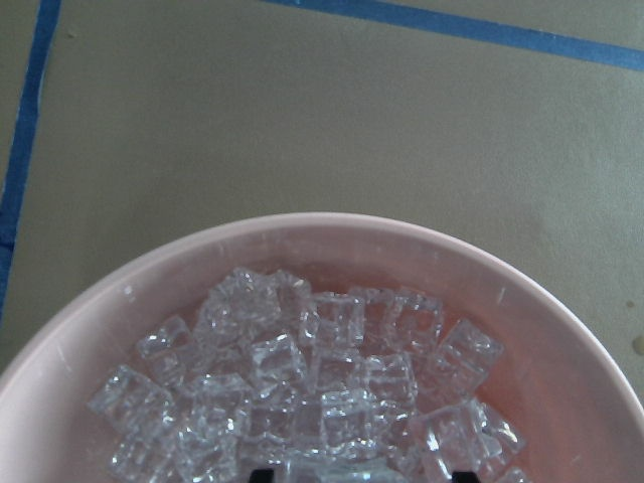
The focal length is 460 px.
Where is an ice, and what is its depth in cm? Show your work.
Location: (347, 410)
Opposite edges: (322, 425), (374, 423)
Apparent size = sqrt((374 - 322)**2 + (425 - 423)**2) = 52 px
Physical size ~ 2.0 cm
Distance = focal length * physical size / apparent size = 460 * 2.0 / 52 = 17.7 cm
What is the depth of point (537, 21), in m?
0.233
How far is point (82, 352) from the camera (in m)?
0.141
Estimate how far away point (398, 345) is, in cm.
18.1
